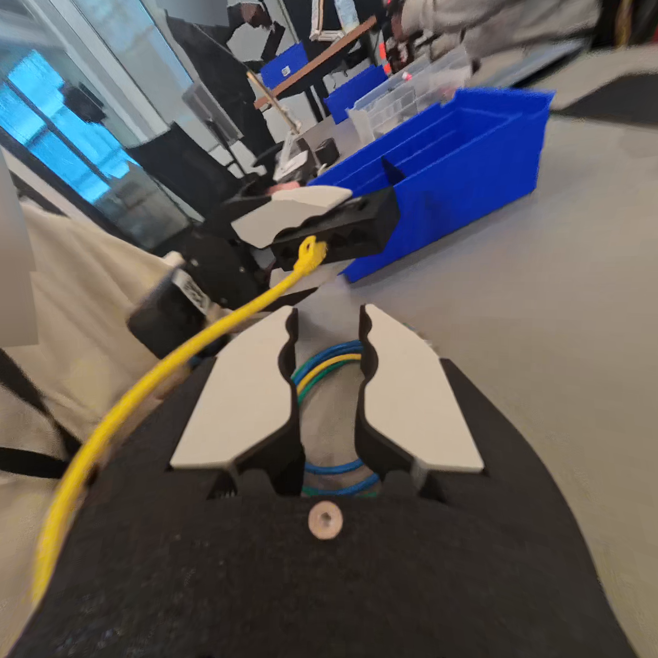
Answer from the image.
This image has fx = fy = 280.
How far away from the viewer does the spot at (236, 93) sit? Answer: 1784 mm.
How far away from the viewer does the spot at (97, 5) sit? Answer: 3442 mm.
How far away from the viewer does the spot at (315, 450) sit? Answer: 269 mm.
